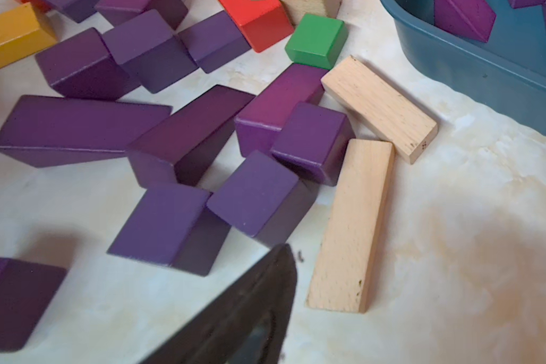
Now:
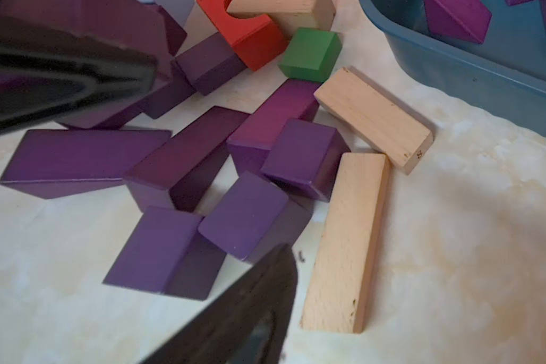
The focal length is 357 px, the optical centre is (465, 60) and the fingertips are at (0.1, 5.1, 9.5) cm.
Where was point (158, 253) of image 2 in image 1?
[165, 226]
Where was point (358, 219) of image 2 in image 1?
[365, 204]
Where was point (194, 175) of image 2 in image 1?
[197, 152]
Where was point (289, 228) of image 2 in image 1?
[297, 208]
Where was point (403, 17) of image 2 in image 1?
[414, 10]
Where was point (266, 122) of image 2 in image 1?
[273, 104]
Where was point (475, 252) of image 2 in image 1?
[475, 241]
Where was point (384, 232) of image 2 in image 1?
[388, 218]
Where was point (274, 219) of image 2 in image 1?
[284, 199]
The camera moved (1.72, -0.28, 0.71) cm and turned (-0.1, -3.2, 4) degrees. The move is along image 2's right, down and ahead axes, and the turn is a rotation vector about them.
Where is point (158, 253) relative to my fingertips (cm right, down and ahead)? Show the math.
Same point in image 1: (165, 226)
Lens distortion: small
Without the rotation = (165, 226) rotated by (0.1, 3.2, -4) degrees = (209, 237)
Shift in x = 209 - 158 = 51 px
Pixels from centre = 209 - 465 = -256 px
Depth = (focal length * move right - pixels from centre * move ahead) / shift = (357 * 1.72 - (-256) * 0.71) / 51 = (614.04 - (-181.76)) / 51 = 795.8 / 51 = 15.6 cm
Right of the camera ~ -13.5 cm
Down from the camera ~ 7.9 cm
Offset = (right, down, depth) - fingertips = (-13.5, 7.9, 15.6) - (0.1, 5.1, 9.5) = (-13.6, 2.8, 6.1) cm
Between the fingers? no
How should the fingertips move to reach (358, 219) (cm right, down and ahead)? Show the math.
Same point in image 1: (365, 204)
Lens distortion: small
Without the rotation = (365, 204) rotated by (0.1, 3.2, -4) degrees = (396, 207)
Shift in x = 396 - 358 = 38 px
Pixels from centre = 396 - 465 = -69 px
Depth = (focal length * move right - pixels from centre * move ahead) / shift = (357 * 1.72 - (-69) * 0.71) / 38 = (614.04 - (-48.99)) / 38 = 663.03 / 38 = 17.4 cm
Right of the camera ~ -5.2 cm
Down from the camera ~ 7.3 cm
Offset = (right, down, depth) - fingertips = (-5.2, 7.3, 17.4) - (0.1, 5.1, 9.5) = (-5.3, 2.2, 7.9) cm
Between the fingers? no
